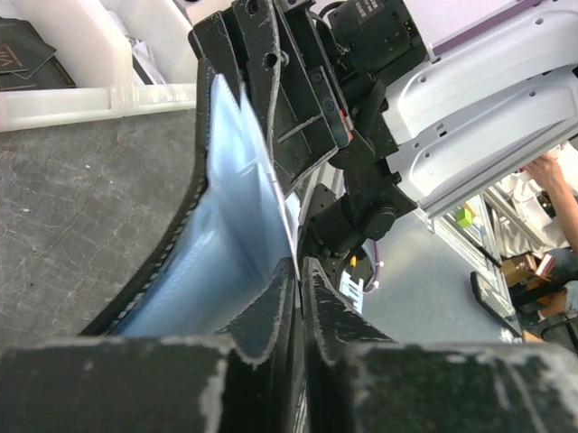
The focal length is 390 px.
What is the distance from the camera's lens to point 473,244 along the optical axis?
0.92 metres

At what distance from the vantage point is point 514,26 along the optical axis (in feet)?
0.97

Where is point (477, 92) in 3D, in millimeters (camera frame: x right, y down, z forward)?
(162, -107, 327)

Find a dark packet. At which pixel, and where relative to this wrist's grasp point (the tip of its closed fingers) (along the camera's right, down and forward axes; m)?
[14, 59], offset (-0.245, -0.158, 0.202)

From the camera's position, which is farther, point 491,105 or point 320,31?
point 491,105

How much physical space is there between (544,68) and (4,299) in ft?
1.46

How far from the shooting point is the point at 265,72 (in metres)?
0.21

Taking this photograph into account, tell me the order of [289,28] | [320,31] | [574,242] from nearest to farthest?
[289,28] < [320,31] < [574,242]

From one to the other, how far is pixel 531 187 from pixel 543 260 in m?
2.03

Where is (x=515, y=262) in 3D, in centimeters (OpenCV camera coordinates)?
(175.1, 36.0, 292.9)

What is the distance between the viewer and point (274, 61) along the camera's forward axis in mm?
214

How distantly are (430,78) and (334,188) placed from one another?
32.8 cm

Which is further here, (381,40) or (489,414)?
(381,40)

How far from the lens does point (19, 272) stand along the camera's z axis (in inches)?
11.24

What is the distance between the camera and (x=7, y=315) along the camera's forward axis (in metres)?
0.27

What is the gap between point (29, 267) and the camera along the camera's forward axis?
0.29m

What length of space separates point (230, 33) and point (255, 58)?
2.4 centimetres

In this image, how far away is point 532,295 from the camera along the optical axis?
3.08 metres
